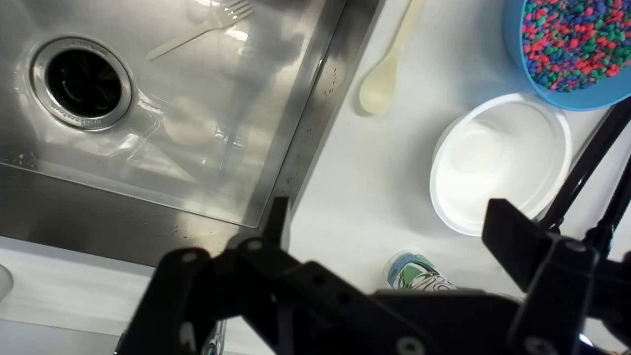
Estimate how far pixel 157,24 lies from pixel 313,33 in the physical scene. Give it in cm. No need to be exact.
Close to 20 centimetres.
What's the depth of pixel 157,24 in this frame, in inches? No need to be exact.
Somewhere near 18 inches.
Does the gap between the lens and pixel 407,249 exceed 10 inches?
Yep
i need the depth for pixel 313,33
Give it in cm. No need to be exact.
Somewhere near 49 centimetres.
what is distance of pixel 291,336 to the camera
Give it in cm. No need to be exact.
Maybe 10 centimetres.
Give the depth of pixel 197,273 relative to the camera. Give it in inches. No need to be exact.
Pixel 197,273 sits about 4 inches away.
